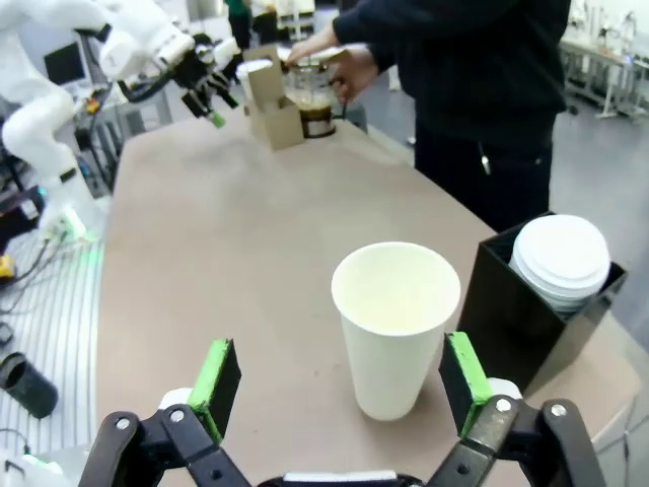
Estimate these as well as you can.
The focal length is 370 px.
Question: Depth estimate for the black box at pixel column 496, row 325, please.
Answer: roughly 30.9cm

Question: Is the camera more than 200cm away from the carrier at pixel column 276, row 114?
Answer: no

Question: What distance separates the drink at pixel column 318, row 124 from the camera?
Answer: roughly 82.7cm

Question: As seen in the photo, which lies farther from the camera: pixel column 421, row 93 or pixel column 529, row 277?
Answer: pixel column 421, row 93

